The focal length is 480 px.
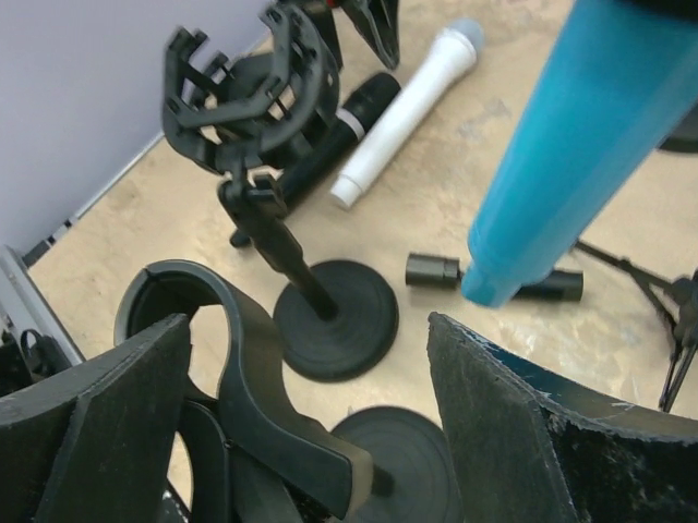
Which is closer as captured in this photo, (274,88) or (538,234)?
(538,234)

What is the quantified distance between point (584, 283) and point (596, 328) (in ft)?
0.118

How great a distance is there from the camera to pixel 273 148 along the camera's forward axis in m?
0.247

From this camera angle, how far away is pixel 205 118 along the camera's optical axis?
0.249 m

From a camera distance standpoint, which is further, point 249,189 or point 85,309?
point 85,309

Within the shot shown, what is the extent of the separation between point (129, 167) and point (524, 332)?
1.760ft

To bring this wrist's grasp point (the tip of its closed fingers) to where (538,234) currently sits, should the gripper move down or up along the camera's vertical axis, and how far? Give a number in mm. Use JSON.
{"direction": "up", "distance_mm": 36}

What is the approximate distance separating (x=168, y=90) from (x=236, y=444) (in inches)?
8.35

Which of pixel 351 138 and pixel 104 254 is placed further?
pixel 104 254

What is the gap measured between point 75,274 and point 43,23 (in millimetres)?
283

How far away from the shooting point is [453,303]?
390 mm

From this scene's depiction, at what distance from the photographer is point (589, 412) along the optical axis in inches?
2.99

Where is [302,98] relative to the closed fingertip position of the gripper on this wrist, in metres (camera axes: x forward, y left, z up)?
(0.097, 0.011, 0.112)

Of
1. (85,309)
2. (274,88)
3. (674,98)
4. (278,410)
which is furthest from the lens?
(85,309)

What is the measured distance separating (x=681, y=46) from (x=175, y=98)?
0.236 metres

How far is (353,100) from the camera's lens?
479mm

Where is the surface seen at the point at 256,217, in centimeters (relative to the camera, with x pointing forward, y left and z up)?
(27.0, 5.4, 2.5)

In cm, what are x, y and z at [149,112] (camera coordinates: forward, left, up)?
(64.3, 27.9, 20.8)

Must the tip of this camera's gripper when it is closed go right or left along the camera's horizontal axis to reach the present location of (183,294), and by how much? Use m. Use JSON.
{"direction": "left", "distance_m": 0.043}

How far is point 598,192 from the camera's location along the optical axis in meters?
0.132

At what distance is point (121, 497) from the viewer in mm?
88

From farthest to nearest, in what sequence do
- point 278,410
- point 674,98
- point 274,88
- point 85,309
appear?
point 85,309 > point 274,88 > point 278,410 > point 674,98

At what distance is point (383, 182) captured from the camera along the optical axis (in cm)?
47.1

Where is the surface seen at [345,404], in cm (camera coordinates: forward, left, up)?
(37.2, 0.4, -11.3)

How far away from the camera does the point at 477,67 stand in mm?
514

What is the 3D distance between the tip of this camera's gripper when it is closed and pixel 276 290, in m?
0.300
